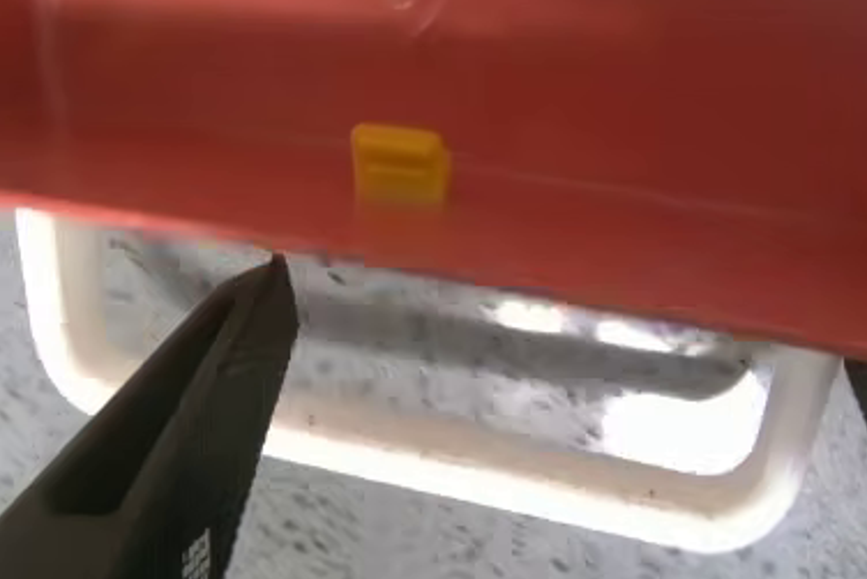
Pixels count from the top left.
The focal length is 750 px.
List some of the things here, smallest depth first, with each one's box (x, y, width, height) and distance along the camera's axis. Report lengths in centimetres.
- yellow plastic block: [350, 125, 100, 80]; 12.2 cm
- white plastic object: [16, 210, 821, 341]; 15.0 cm

